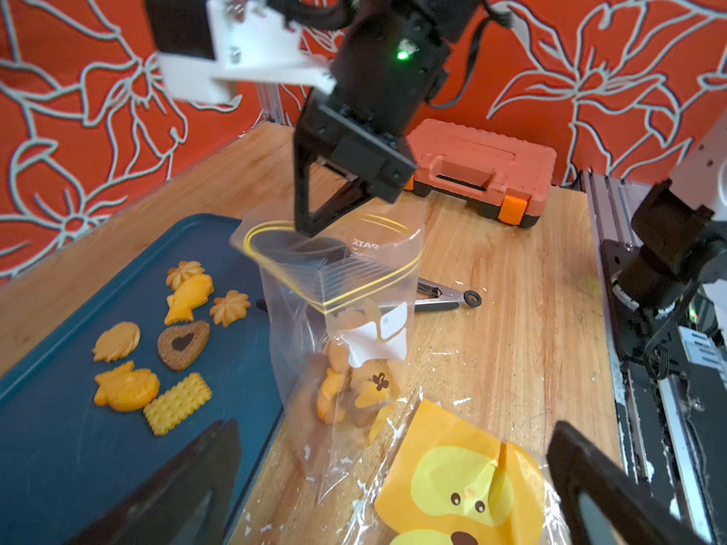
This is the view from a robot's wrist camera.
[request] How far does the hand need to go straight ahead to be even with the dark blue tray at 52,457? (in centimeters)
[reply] 9.7 centimeters or so.
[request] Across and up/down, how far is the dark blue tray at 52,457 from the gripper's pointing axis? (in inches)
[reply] The gripper should go 11.3 inches to the left and 6.4 inches down.
